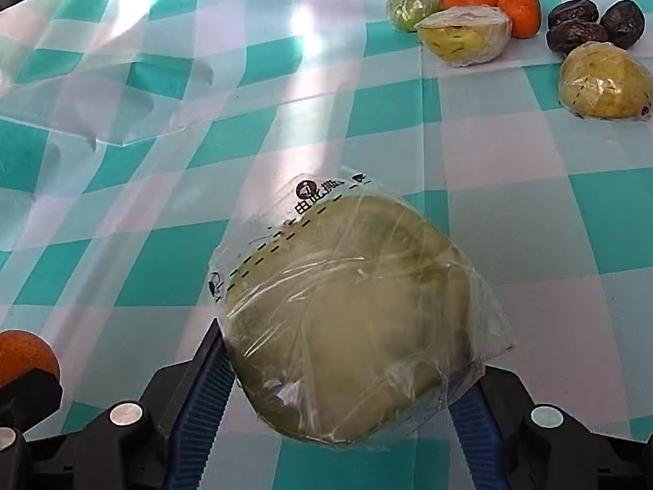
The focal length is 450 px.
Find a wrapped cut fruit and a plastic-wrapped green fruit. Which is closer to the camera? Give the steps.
Wrapped cut fruit: at (464, 35), depth ≈ 24.7 cm
Plastic-wrapped green fruit: at (350, 315), depth ≈ 9.5 cm
Comparison: 9.5 < 24.7
Closer: plastic-wrapped green fruit
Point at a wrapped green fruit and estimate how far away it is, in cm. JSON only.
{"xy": [414, 2], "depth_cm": 32.2}
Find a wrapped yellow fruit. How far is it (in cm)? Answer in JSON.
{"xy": [607, 91], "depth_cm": 19.1}
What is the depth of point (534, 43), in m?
0.28
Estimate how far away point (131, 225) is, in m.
0.26
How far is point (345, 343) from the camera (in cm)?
9.3
